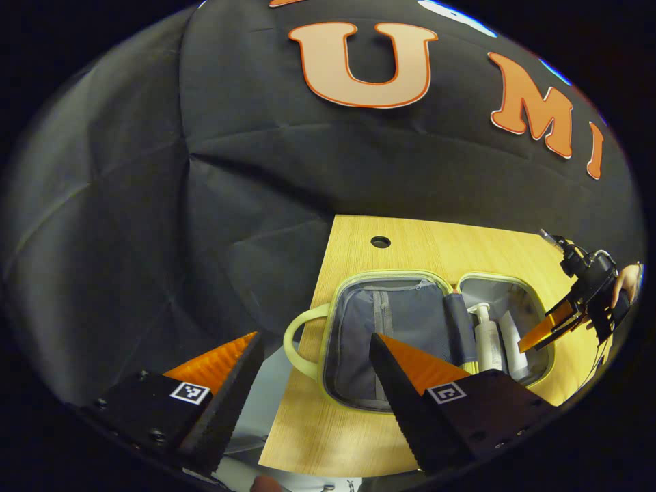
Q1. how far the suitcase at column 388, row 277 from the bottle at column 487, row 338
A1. Approximately 0.257 m

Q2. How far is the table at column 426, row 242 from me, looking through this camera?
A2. Approximately 0.609 m

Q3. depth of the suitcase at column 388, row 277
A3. Approximately 0.435 m

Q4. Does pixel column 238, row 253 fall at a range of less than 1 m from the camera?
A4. Yes

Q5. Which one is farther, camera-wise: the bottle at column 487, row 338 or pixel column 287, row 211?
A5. Pixel column 287, row 211

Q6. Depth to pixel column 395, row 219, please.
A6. Approximately 0.702 m

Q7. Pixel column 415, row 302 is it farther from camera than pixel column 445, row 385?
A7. Yes

